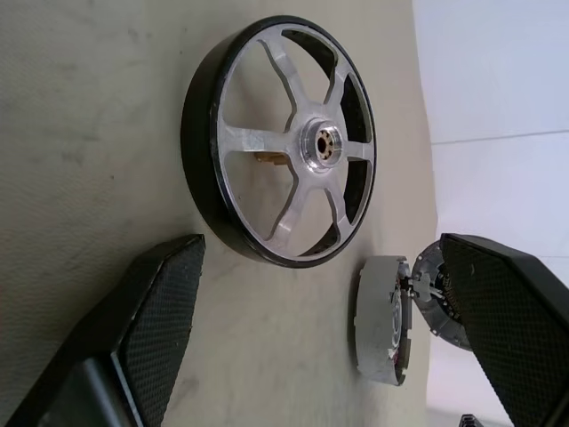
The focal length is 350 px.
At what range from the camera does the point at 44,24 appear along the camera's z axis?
0.233ft

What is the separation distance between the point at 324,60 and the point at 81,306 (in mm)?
114

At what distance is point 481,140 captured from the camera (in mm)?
605

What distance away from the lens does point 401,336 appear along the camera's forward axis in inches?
9.47

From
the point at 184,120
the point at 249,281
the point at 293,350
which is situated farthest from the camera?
the point at 293,350

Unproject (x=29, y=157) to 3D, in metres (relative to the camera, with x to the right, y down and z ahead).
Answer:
(-0.051, -0.012, 0.068)

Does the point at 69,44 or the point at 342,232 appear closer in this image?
the point at 69,44

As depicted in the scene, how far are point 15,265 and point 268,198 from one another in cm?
9.0

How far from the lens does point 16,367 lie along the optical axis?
66 mm

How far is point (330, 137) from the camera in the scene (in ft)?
0.388

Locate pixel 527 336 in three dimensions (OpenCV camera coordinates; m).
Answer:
(0.045, 0.023, 0.064)

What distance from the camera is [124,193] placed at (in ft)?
0.285

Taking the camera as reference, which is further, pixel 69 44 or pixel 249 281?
pixel 249 281

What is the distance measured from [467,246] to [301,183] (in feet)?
0.173

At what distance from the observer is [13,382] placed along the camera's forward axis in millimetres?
65

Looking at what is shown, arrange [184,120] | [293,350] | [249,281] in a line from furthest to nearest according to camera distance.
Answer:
[293,350] > [249,281] > [184,120]

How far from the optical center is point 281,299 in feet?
0.514

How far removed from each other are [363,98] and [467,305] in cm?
8.7

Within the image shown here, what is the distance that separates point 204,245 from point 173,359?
34mm

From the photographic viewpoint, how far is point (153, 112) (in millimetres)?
95

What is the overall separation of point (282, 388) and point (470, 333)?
9.9 cm

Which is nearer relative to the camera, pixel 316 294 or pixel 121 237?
pixel 121 237

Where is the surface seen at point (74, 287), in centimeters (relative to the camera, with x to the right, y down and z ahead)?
(-4.6, 1.6, 7.5)
